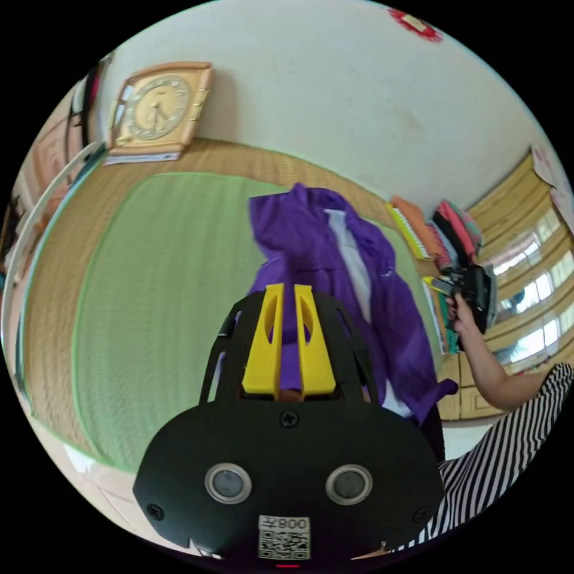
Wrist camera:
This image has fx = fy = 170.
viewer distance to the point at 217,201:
14.0 inches
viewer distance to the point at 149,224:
10.5 inches
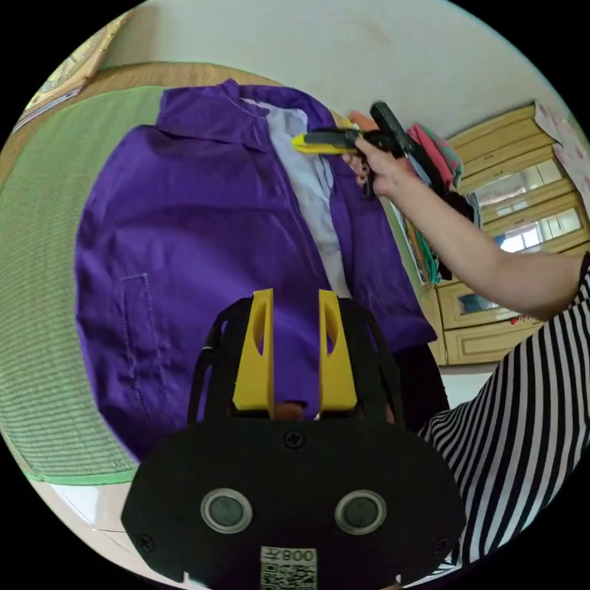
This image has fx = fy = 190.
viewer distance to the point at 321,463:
1.6 inches
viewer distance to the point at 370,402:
2.4 inches
